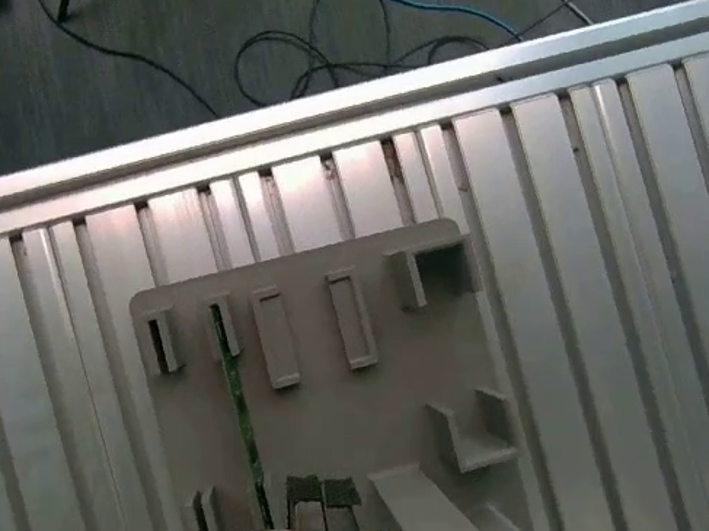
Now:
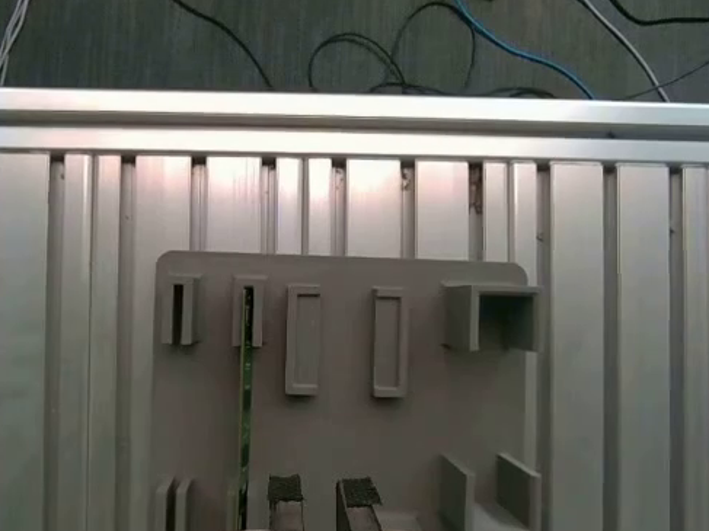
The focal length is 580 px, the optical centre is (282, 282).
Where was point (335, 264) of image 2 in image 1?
[285, 263]
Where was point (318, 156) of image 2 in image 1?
[245, 172]
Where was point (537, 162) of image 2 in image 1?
[440, 122]
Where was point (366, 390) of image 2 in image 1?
[343, 366]
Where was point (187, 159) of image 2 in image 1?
[130, 207]
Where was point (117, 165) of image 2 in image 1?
[70, 229]
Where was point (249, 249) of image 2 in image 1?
[207, 271]
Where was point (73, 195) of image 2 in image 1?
[39, 266]
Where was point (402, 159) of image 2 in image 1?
[320, 153]
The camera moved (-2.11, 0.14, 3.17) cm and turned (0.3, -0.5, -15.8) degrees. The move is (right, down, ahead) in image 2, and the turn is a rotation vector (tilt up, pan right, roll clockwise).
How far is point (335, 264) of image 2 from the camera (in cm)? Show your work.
In image 1: (285, 263)
Lens distortion: small
With the camera's turn undone = (285, 263) rotated by (-0.3, 0.5, 15.8) degrees = (295, 268)
Parallax in x = 295 − 335 = -40 px
Pixels from centre = 295 − 282 = 13 px
Depth = (focal length × move right − pixels from centre × move ahead) ÷ parallax = (580 × (-2.11) − 13 × 3.17) ÷ (-40) = (-1223.8 − 41.21) ÷ (-40) = -1265.01 ÷ (-40) = 31.6 cm
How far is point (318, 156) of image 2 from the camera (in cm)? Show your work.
In image 1: (245, 172)
Lens distortion: small
With the camera's turn undone = (245, 172) rotated by (-0.3, 0.5, 15.8) degrees = (281, 170)
Parallax in x = 281 − 318 = -37 px
Pixels from centre = 281 − 282 = -1 px
Depth = (focal length × move right − pixels from centre × move ahead) ÷ parallax = (580 × (-2.11) − (-1) × 3.17) ÷ (-37) = (-1223.8 − (-3.17)) ÷ (-37) = -1220.63 ÷ (-37) = 33.0 cm
